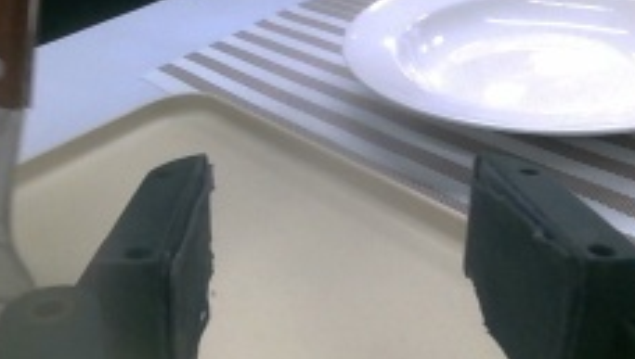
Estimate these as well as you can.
| the fork seen at (4, 40) distance from viewpoint | 0.146m |
| which farther the spot at (533, 274) vs the spot at (82, 121) | The spot at (82, 121) |
| camera-to-spot at (394, 243) distance | 0.248m |
| spatial distance the fork seen at (4, 40) to the spot at (285, 276) | 0.136m |
| range to the spot at (332, 299) | 0.228m |
| the spot at (413, 354) range from camera | 0.204m |
| farther of the spot at (513, 293) and the spot at (285, 276) | The spot at (285, 276) |
